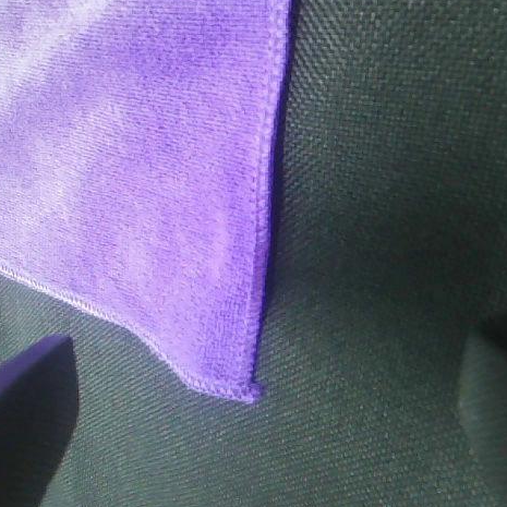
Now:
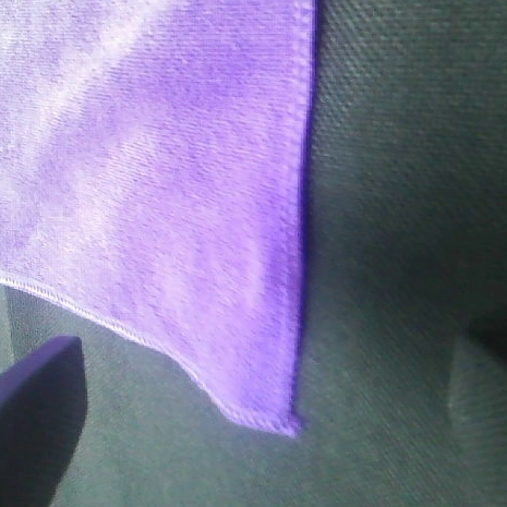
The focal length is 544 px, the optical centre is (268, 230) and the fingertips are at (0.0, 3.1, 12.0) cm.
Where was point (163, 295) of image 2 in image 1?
[125, 268]
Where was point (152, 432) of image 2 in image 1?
[109, 407]
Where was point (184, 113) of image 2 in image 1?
[154, 83]
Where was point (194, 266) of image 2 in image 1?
[158, 238]
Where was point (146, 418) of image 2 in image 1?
[103, 393]
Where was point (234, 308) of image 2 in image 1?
[199, 279]
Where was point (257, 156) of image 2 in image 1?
[229, 127]
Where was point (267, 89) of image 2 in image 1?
[241, 60]
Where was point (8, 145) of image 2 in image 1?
out of view
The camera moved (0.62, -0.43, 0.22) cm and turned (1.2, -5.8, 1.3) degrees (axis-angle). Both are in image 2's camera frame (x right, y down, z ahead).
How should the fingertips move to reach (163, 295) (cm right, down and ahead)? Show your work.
In image 1: (125, 268)
Lens distortion: small
With the camera's turn undone = (125, 268) rotated by (-1.2, 5.8, -1.3) degrees = (183, 281)
Shift in x = 183 − 163 = 20 px
Pixels from centre = 183 − 268 = -85 px
Depth = (focal length × move right − pixels from centre × move ahead) / shift = (544 × 0.62 − (-85) × 0.22) / 20 = (337.28 − (-18.7)) / 20 = 355.98 / 20 = 17.8 cm
Right of the camera = (x − centre x) × depth / focal length = (163 − 268) × 17.8 / 544 = -3.4 cm
Down from the camera = (y − centre y) × depth / focal length = (295 − 230) × 17.8 / 544 = 2.1 cm
From the fingertips = (right, down, depth) − fingertips = (-3.4, 2.1, 17.8) − (0.0, 3.1, 12.0) = (-3.4, -1.0, 5.8) cm
Between the fingers? no
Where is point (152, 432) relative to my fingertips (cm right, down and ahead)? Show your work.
In image 1: (109, 407)
Lens distortion: small
With the camera's turn undone = (109, 407) rotated by (-1.2, 5.8, -1.3) degrees = (170, 418)
Shift in x = 170 − 152 = 18 px
Pixels from centre = 170 − 268 = -98 px
Depth = (focal length × move right − pixels from centre × move ahead) / shift = (544 × 0.62 − (-98) × 0.22) / 18 = (337.28 − (-21.56)) / 18 = 358.84 / 18 = 19.9 cm
Right of the camera = (x − centre x) × depth / focal length = (152 − 268) × 19.9 / 544 = -4.2 cm
Down from the camera = (y − centre y) × depth / focal length = (432 − 230) × 19.9 / 544 = 7.4 cm
From the fingertips = (right, down, depth) − fingertips = (-4.2, 7.4, 19.9) − (0.0, 3.1, 12.0) = (-4.2, 4.3, 7.9) cm
Between the fingers? no
